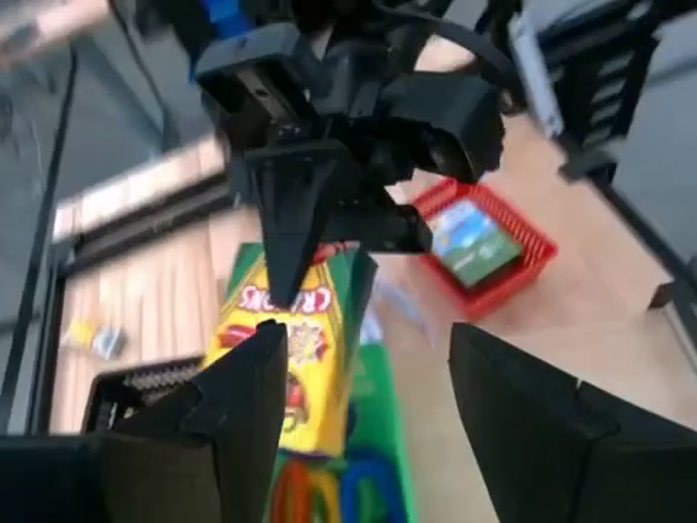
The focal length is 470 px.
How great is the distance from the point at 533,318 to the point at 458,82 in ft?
1.058

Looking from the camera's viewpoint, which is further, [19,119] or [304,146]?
[19,119]

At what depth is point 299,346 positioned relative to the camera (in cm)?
21.6

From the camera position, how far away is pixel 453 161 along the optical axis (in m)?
0.249

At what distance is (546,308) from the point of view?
49.3 cm

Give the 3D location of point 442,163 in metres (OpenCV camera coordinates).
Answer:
(0.050, -0.053, 0.257)

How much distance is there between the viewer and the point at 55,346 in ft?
2.120

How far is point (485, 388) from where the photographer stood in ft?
0.285

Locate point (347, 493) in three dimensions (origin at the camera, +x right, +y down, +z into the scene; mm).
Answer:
(-1, 135, 271)

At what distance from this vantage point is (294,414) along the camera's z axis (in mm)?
194

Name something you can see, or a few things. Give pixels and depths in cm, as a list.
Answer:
- box (302, 342): 21.6 cm

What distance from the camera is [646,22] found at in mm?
657

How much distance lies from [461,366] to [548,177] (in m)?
0.544

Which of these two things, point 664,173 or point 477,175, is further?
point 664,173

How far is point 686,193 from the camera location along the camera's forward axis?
4.860 feet

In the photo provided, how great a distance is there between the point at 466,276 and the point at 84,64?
2062 millimetres

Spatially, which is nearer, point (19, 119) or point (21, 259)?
point (21, 259)

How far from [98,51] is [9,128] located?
138.8cm
